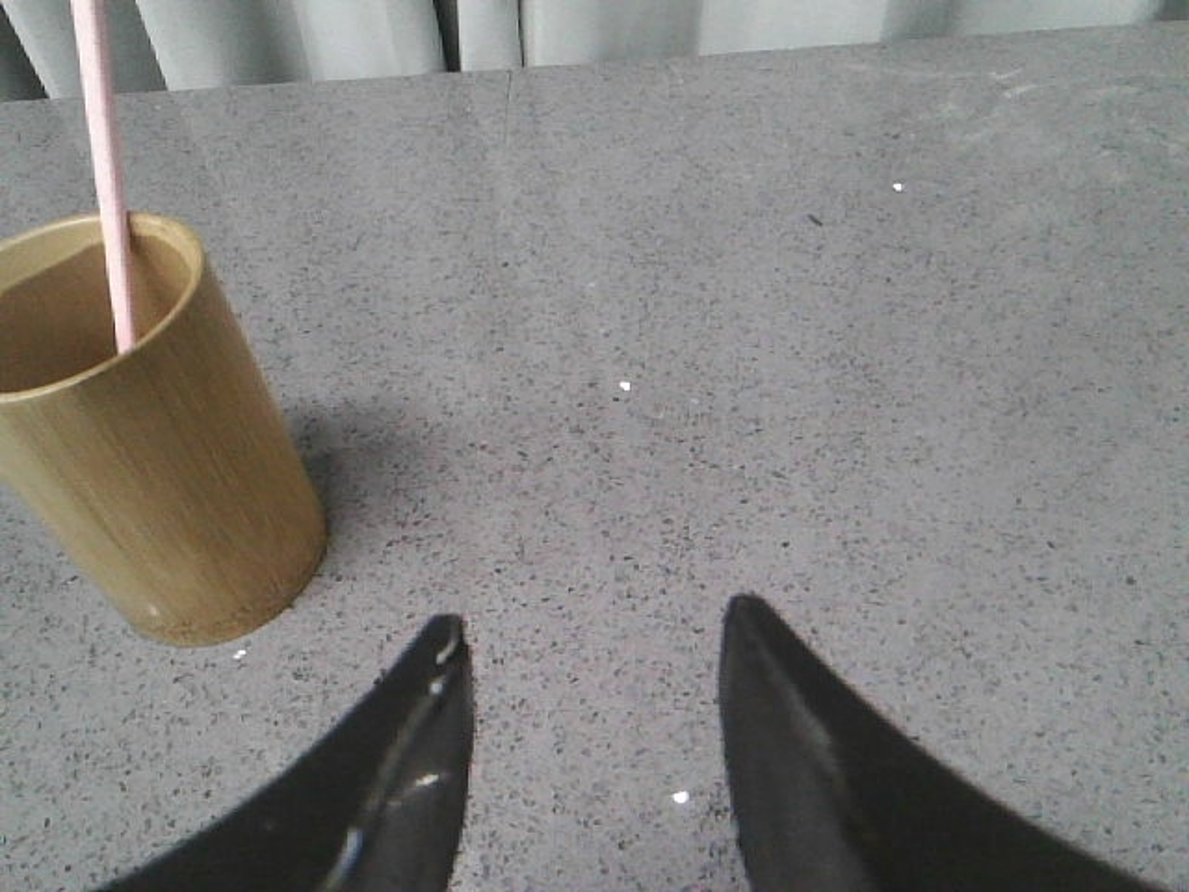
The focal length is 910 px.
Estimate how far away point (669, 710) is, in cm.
30.0
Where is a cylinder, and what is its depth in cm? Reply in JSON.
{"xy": [158, 448], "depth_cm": 25.6}
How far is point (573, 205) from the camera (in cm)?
49.9
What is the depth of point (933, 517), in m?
0.34
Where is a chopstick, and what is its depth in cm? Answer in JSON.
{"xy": [103, 168], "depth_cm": 27.7}
